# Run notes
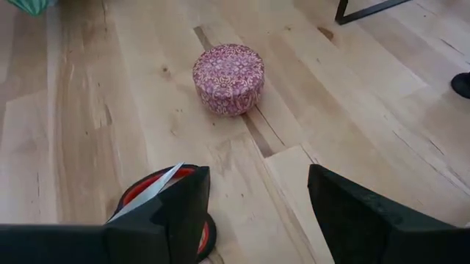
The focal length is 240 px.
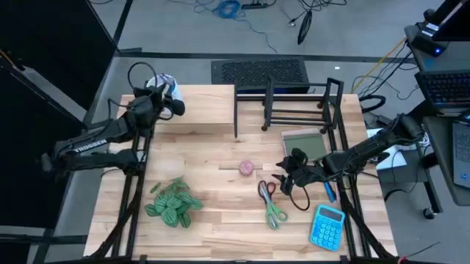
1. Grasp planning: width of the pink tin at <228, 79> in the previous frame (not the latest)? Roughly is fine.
roughly 59 mm
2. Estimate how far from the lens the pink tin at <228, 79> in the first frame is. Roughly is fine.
The camera is 195 mm from the pink tin at <228, 79> in the first frame.
